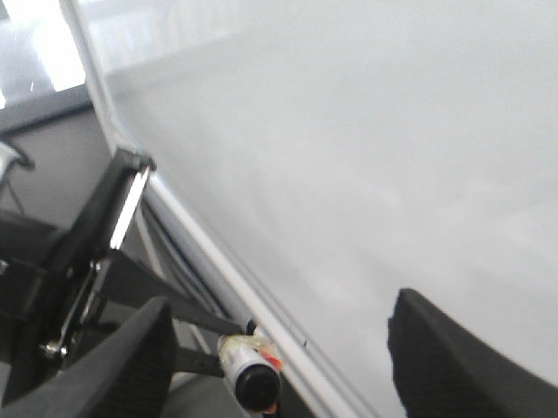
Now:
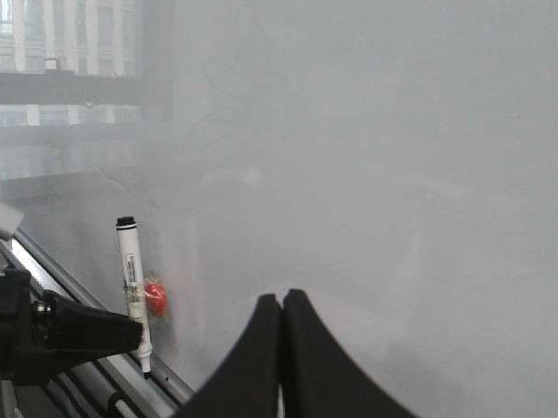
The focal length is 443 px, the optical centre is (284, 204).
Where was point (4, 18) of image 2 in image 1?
out of view
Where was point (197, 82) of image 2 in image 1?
out of view
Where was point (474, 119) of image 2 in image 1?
out of view
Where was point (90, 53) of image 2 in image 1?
out of view
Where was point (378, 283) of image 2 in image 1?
out of view
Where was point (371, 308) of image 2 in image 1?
out of view
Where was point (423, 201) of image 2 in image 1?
out of view
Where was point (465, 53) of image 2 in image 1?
out of view
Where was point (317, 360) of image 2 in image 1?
on the gripper
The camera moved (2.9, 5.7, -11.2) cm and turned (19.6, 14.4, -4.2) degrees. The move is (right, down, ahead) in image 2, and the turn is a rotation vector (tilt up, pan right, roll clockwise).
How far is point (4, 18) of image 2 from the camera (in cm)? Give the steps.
In image 1: out of view, so can't triangulate
Estimated depth ≈ 58.0 cm
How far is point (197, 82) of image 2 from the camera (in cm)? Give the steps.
In image 1: out of view, so can't triangulate
Estimated depth ≈ 31.5 cm
